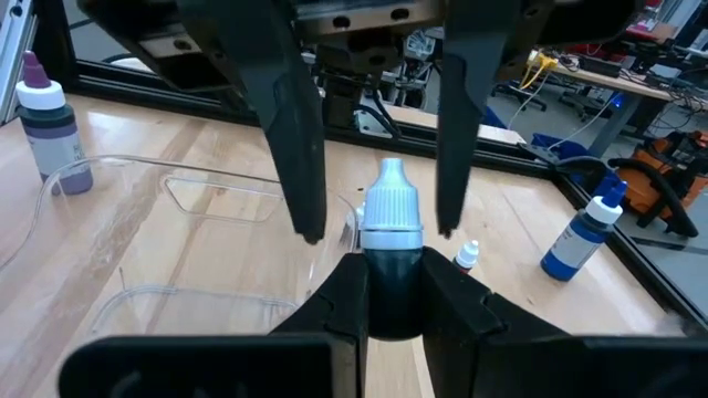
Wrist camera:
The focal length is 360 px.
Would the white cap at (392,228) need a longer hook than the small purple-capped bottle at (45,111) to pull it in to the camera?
no
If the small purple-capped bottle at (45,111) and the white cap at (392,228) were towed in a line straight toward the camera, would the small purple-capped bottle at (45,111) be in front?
no
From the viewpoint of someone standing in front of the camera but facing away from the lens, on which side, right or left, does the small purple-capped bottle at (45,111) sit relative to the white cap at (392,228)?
left
